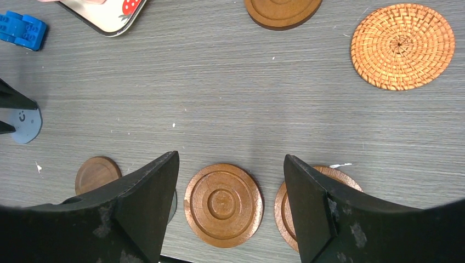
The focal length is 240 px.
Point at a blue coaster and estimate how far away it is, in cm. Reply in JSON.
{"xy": [24, 118], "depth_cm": 44.2}
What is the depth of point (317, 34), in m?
0.31
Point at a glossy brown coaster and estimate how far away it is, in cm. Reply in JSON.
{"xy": [223, 204], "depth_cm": 31.9}
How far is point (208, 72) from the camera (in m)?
0.35
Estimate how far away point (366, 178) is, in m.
0.28
